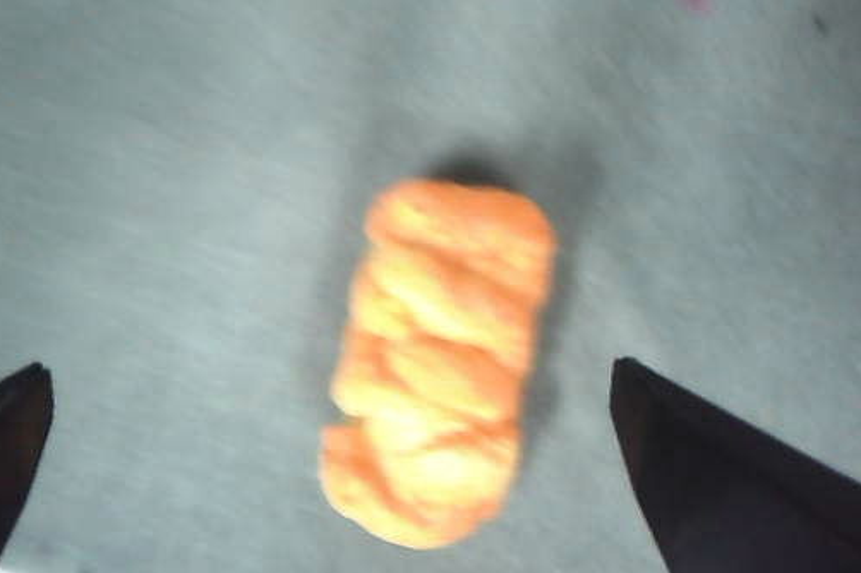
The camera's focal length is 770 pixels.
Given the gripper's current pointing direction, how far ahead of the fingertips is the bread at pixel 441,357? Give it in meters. About 0.086 m
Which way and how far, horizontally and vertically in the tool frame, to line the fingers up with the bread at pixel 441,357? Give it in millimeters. 31 mm to the right / 50 mm down
